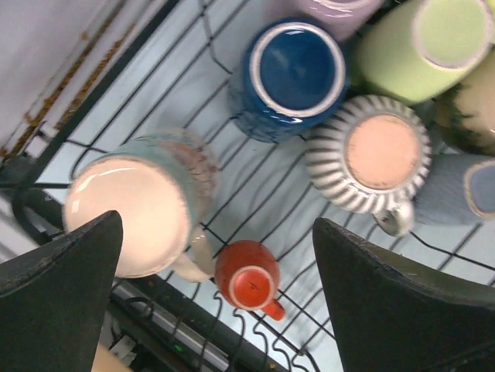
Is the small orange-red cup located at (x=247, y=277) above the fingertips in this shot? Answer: no
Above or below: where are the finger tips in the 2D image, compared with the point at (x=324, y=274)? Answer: above
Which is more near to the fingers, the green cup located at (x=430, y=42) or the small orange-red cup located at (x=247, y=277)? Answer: small orange-red cup
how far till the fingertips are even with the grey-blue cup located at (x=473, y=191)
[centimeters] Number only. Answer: 7.1
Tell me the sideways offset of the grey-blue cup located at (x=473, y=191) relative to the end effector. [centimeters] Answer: right: 19.1
